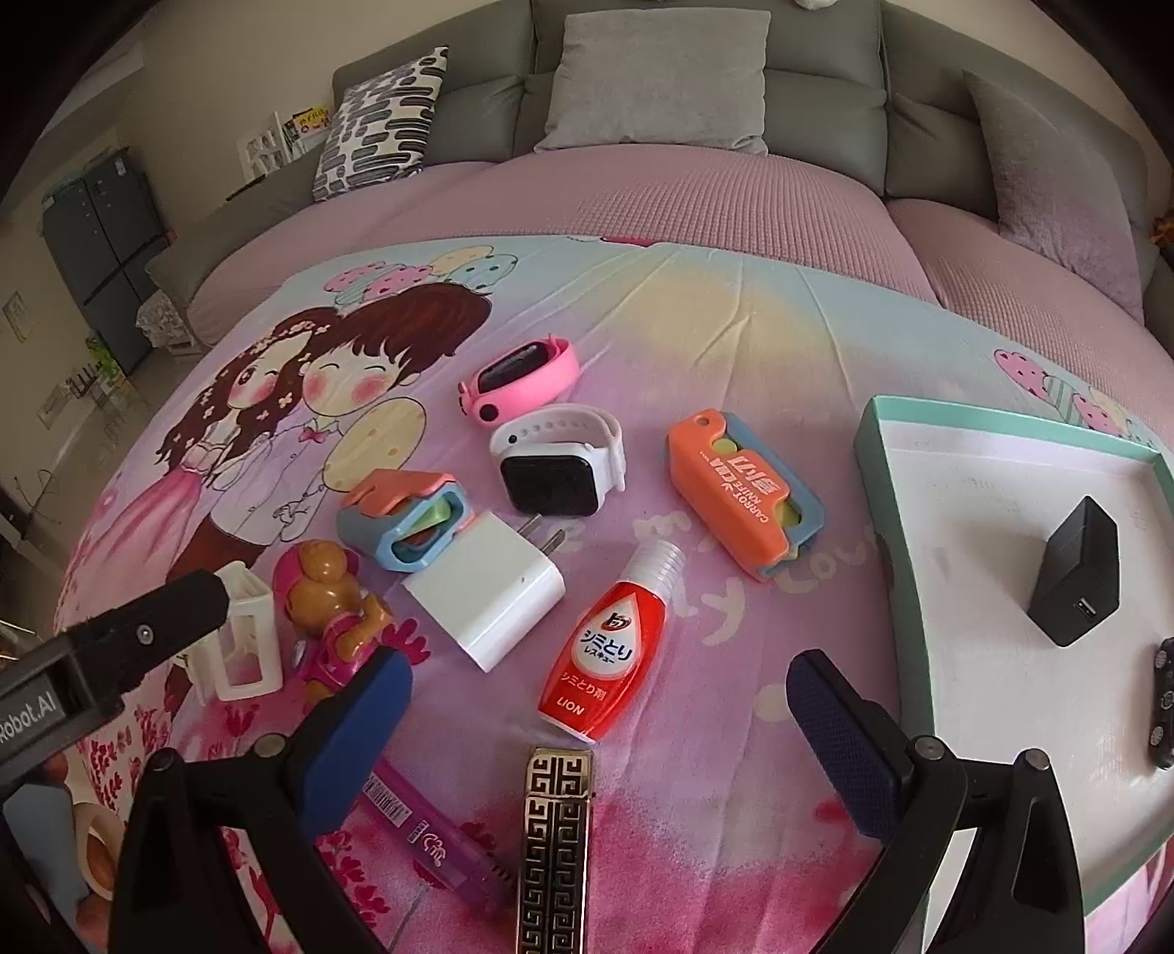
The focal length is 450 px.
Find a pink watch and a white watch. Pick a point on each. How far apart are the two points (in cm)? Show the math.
Pink watch: at (556, 369), depth ≈ 19.5 cm
White watch: at (560, 455), depth ≈ 16.3 cm
Offset in the image plane ≈ 4.4 cm
Depth offset = 19.5 − 16.3 = 3.2 cm
Total distance = √(offset in the image plane² + depth offset²) = √(4.4² + 3.2²) = 5.4 cm
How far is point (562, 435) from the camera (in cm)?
20.5
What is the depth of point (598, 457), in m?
0.165
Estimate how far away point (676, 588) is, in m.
0.163
